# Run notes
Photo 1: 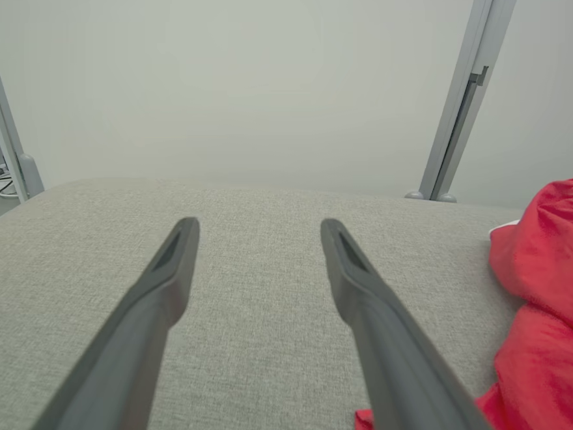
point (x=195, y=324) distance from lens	22.2 centimetres
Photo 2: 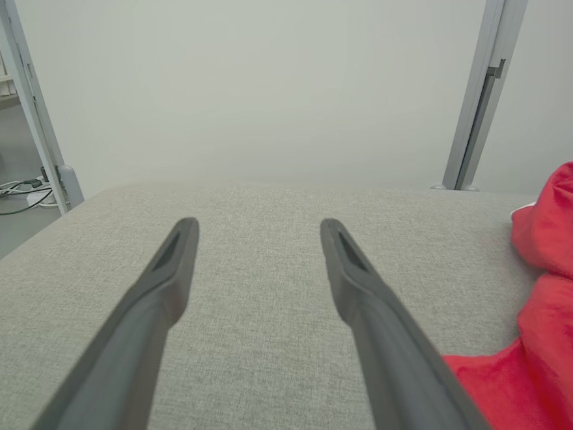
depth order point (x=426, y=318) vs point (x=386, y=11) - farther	Point (x=386, y=11)
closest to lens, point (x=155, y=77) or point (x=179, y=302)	Point (x=179, y=302)
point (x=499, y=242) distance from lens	31.9 centimetres
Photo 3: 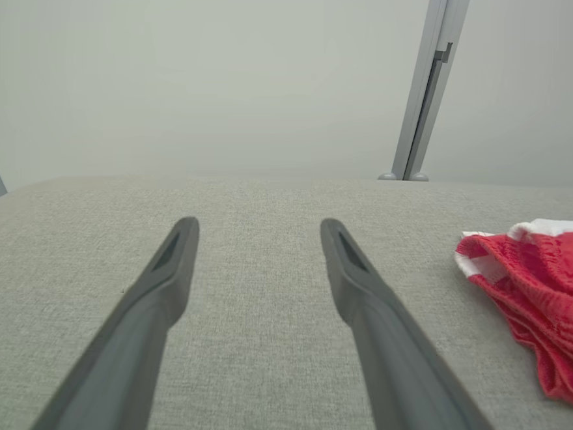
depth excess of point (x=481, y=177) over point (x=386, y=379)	65.9 centimetres
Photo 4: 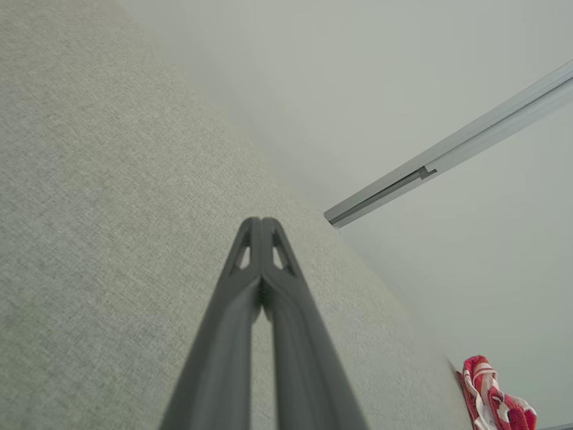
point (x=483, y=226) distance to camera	75.9 centimetres
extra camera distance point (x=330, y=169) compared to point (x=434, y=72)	13.9 centimetres
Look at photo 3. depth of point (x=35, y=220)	31.5 centimetres
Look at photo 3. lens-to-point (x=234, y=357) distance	19.3 centimetres
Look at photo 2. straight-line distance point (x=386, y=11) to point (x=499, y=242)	47.5 centimetres
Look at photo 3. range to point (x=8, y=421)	15.6 centimetres
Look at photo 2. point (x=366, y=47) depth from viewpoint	61.0 centimetres
